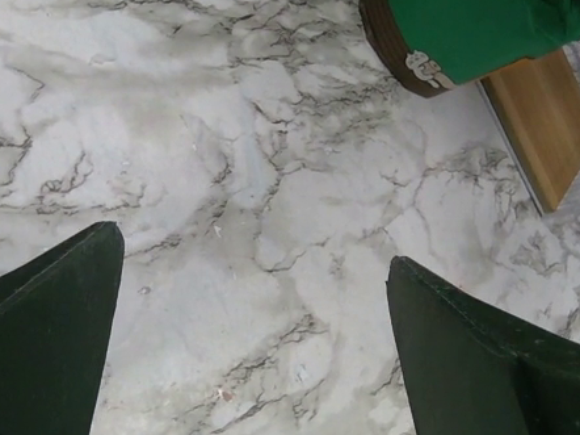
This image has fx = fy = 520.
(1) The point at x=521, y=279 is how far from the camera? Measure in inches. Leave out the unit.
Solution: 18
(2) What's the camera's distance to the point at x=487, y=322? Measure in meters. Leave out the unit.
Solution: 0.10
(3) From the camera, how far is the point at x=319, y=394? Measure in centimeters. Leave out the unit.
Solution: 29
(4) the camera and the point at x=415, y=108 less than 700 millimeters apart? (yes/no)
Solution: Yes
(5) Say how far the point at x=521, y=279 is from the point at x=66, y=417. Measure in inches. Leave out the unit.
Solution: 17
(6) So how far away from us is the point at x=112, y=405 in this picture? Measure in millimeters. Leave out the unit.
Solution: 223
